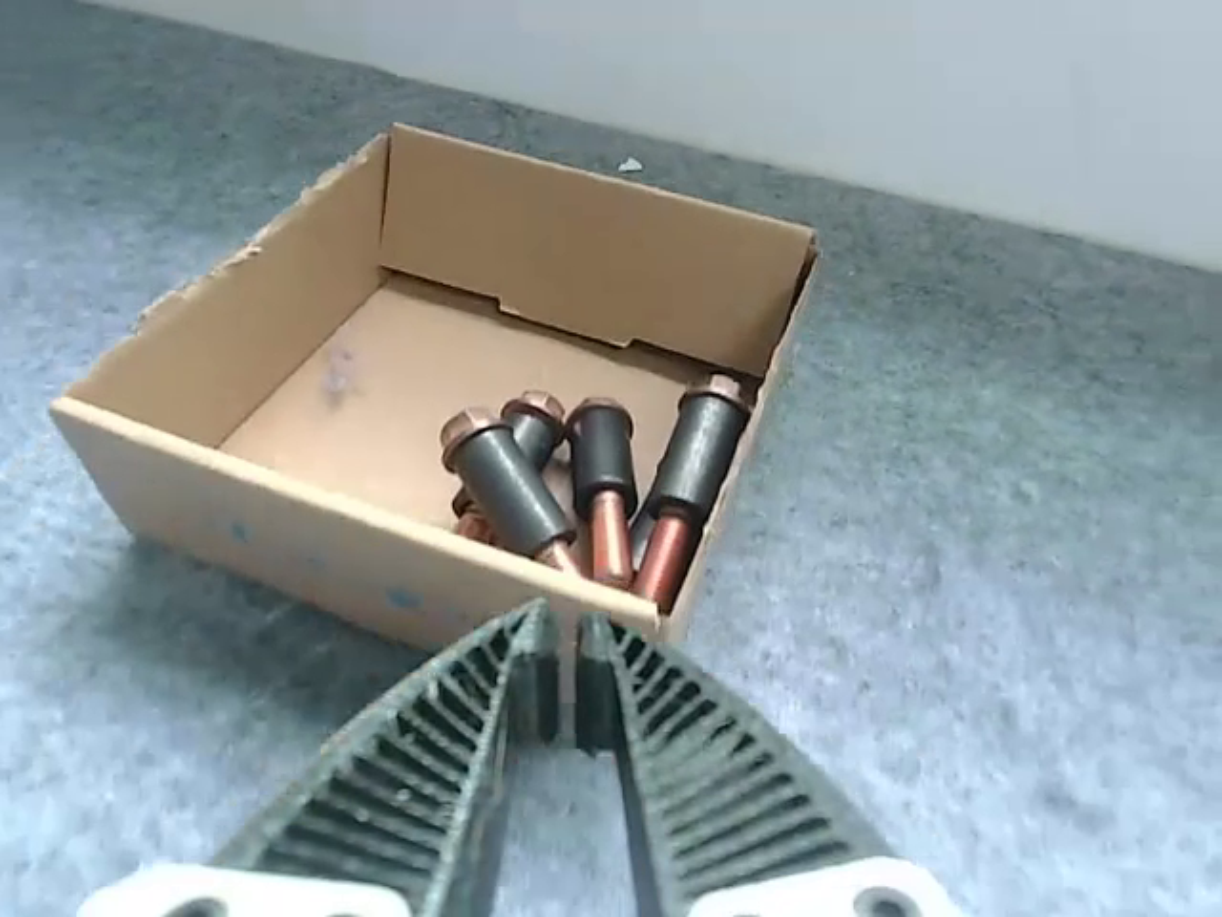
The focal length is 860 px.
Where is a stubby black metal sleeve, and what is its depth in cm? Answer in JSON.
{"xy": [503, 482], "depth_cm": 21.3}
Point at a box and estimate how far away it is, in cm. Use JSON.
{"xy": [447, 276], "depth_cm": 30.3}
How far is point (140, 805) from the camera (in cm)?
19.0
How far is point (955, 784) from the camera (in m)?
0.204
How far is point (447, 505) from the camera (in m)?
0.249
